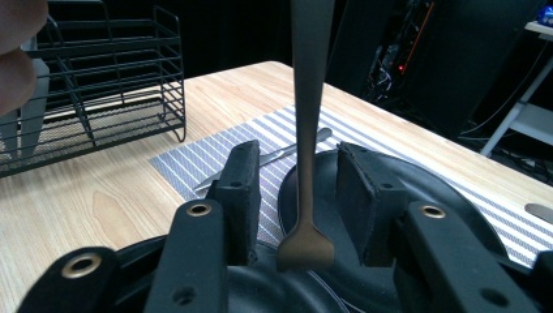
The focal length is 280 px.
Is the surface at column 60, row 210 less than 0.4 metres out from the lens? Yes.
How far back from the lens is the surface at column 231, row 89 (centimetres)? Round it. 51
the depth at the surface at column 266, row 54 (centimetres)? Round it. 151
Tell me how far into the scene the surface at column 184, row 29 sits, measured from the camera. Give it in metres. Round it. 1.19
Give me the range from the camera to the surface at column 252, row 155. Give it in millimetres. 95
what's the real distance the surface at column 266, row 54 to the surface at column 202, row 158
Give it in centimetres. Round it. 129
